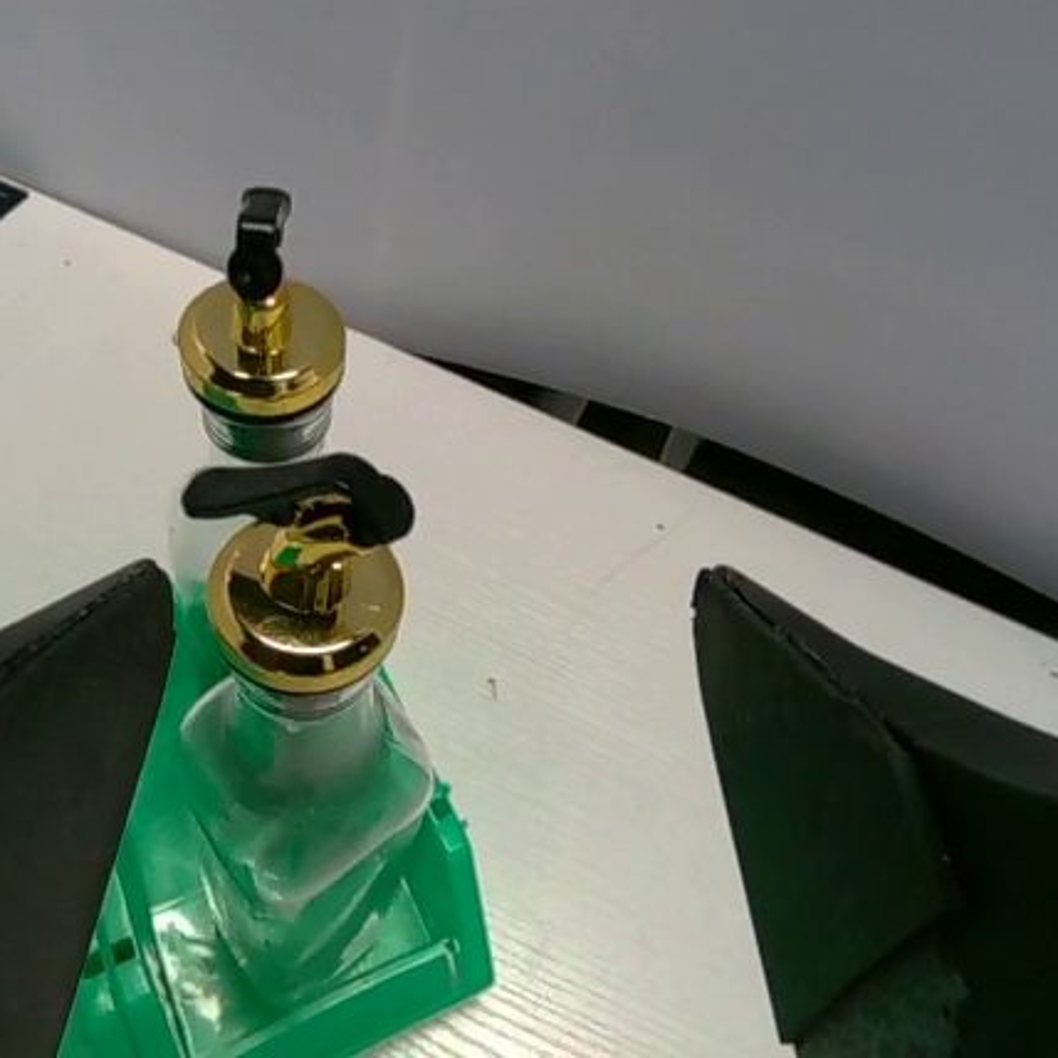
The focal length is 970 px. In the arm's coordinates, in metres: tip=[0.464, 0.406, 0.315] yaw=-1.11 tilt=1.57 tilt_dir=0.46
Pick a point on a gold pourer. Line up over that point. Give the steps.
Gold pourer: at (305, 582)
Where the gripper would land: (361, 961)
Offset right in the picture ≈ -0.022 m
Offset up in the picture ≈ 0.017 m
Picture right, in the arm's axes = (cos(yaw), sin(yaw)) = (cos(-1.11), sin(-1.11)) = (0.445, -0.896)
Picture up, in the arm's axes = (-sin(yaw), cos(yaw)) = (0.896, 0.445)
Move = offset right * picture right + offset up * picture up = -0.022 * (0.445, -0.896) + 0.017 * (0.896, 0.445) = (0.005, 0.027) m
New position = tip + move = (0.464, 0.406) + (0.005, 0.027) = (0.469, 0.433) m
Length of the move = sqrt(0.005^2 + 0.027^2) = 0.027 m
Lined up before the move (within 0.02 m)? 0.027 >= 0.02, so no
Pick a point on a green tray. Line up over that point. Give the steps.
Green tray: at (161, 994)
Where the gripper would land: (361, 961)
Offset right in the picture ≈ -0.063 m
Offset up in the picture ≈ -0.018 m
Picture right, in the arm's axes = (cos(yaw), sin(yaw)) = (cos(-1.11), sin(-1.11)) = (0.445, -0.896)
Picture up, in the arm's axes = (-sin(yaw), cos(yaw)) = (0.896, 0.445)
Move = offset right * picture right + offset up * picture up = -0.063 * (0.445, -0.896) + (-0.018) * (0.896, 0.445) = (-0.044, 0.048) m
New position = tip + move = (0.464, 0.406) + (-0.044, 0.048) = (0.420, 0.454) m
Length of the move = sqrt((-0.044)^2 + 0.048^2) = 0.065 m
Lined up before the move (within 0.02 m)? 0.065 >= 0.02, so no
